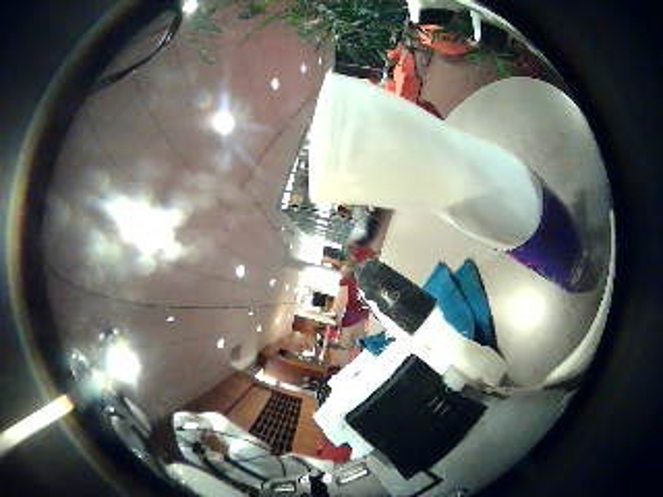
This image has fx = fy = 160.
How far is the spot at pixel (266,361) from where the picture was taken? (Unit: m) 4.45
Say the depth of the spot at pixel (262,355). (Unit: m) 4.68
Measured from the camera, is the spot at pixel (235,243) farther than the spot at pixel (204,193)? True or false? true
